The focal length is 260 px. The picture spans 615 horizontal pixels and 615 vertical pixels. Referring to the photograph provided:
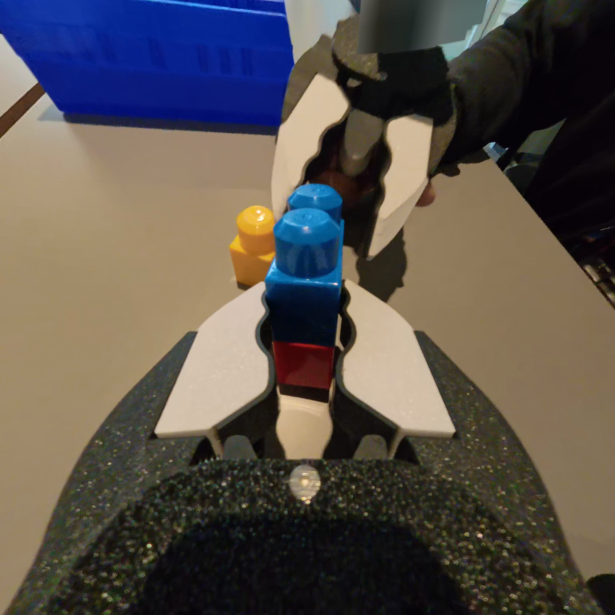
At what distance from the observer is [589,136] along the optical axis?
0.258 meters

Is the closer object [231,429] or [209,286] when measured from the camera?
[231,429]

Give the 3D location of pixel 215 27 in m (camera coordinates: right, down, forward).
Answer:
(-0.090, -0.275, 0.253)

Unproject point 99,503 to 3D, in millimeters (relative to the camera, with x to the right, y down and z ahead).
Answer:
(-40, 38, 50)

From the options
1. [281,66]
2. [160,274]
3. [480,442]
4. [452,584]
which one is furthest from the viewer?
[281,66]

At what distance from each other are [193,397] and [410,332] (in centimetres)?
7.5

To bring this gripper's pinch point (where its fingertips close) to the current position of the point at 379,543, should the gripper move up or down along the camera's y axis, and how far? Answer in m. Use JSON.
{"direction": "down", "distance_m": 0.049}

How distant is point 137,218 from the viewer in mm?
233

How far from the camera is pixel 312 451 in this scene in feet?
0.492

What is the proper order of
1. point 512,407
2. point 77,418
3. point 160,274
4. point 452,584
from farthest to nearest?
point 160,274 > point 512,407 > point 77,418 > point 452,584

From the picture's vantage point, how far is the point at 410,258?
0.784 feet

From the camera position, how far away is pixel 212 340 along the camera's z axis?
8.9cm

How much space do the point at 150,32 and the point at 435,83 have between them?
0.284 m

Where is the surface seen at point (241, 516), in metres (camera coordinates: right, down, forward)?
(-0.012, 0.037, 0.045)

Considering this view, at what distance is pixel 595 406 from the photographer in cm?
18.0

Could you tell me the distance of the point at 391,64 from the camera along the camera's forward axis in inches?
6.00

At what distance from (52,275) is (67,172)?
134 mm

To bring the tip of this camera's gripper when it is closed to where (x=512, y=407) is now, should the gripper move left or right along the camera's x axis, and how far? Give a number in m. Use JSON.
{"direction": "right", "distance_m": 0.138}

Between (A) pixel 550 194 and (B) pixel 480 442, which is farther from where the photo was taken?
(A) pixel 550 194

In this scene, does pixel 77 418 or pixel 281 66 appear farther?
pixel 281 66

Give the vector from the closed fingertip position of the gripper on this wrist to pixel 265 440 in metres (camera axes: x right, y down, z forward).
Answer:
(-0.024, 0.087, 0.007)

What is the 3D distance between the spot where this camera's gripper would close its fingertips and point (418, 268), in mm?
137

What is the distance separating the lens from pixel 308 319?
11.5 cm

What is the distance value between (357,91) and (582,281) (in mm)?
266

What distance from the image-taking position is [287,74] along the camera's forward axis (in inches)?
11.61

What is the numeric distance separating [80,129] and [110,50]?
0.090 metres

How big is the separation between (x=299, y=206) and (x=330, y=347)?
0.068m
